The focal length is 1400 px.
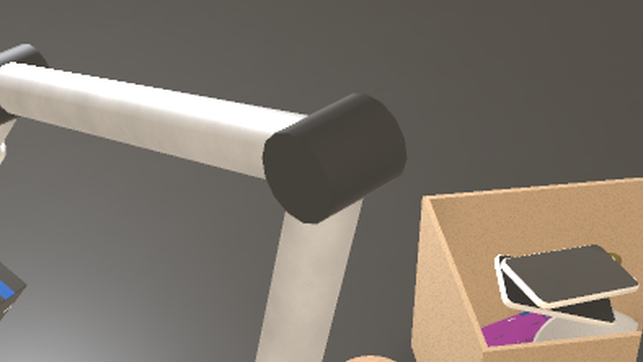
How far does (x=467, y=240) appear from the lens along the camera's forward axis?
5.229ft

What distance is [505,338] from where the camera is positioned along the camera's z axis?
1.58m

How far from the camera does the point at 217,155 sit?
0.90 m

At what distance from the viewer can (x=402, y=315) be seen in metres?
1.72

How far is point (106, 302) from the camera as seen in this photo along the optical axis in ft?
5.69

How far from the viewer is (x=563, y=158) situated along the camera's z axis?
2014 millimetres

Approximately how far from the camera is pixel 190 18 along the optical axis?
2330mm

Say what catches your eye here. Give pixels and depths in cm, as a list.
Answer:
- phone (568,276): 150.5 cm

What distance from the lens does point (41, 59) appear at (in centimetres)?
124.1
